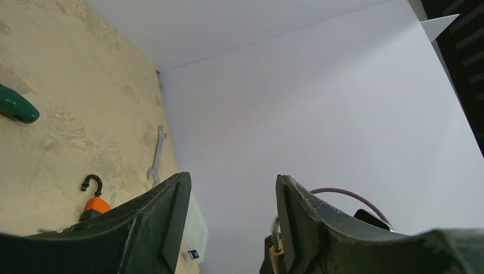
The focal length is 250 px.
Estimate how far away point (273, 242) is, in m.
0.185
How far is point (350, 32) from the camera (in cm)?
85.3
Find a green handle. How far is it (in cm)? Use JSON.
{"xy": [17, 108], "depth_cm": 29.4}
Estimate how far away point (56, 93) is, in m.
0.389
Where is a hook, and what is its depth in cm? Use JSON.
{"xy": [91, 176], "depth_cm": 40.8}
